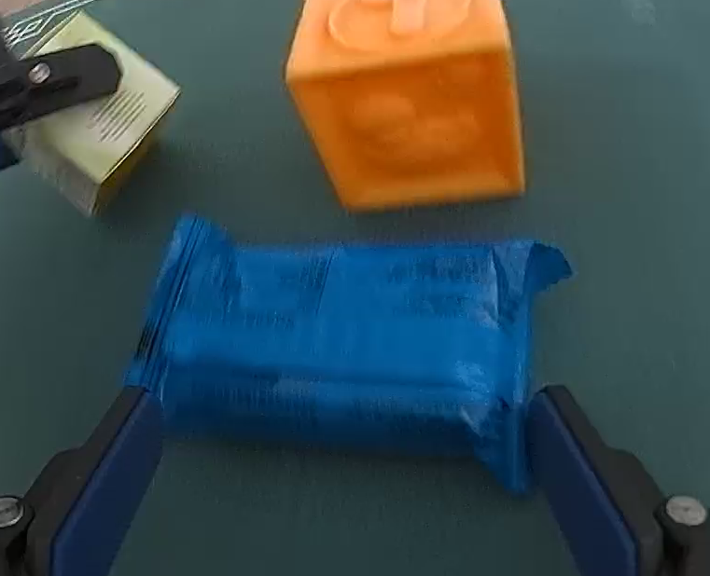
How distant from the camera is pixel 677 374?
11.8 centimetres

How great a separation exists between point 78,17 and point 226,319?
125 mm

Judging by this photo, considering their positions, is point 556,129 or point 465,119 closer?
point 465,119

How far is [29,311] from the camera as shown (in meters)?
0.19

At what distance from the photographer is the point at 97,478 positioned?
8.1cm

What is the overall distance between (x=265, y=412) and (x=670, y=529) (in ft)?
0.28

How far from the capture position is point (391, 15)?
5.16 inches

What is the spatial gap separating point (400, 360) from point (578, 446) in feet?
0.14

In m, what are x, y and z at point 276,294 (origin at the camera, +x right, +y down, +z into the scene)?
(-0.018, 0.002, 0.134)

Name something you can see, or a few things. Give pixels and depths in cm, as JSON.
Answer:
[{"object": "orange cube", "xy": [410, 82], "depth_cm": 12.6}, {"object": "carton", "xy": [104, 128], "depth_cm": 16.6}, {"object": "blue packet", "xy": [346, 334], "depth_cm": 12.3}]

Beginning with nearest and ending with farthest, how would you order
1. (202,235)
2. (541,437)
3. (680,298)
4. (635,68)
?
(541,437)
(680,298)
(202,235)
(635,68)

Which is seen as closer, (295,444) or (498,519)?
(498,519)

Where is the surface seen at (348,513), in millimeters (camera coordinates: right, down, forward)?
(-1, 51, 124)

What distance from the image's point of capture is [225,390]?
127 mm

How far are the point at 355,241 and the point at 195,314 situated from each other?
0.169ft

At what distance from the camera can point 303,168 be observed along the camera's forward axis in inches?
7.33

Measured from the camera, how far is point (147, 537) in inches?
5.19

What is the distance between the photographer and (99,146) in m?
0.17
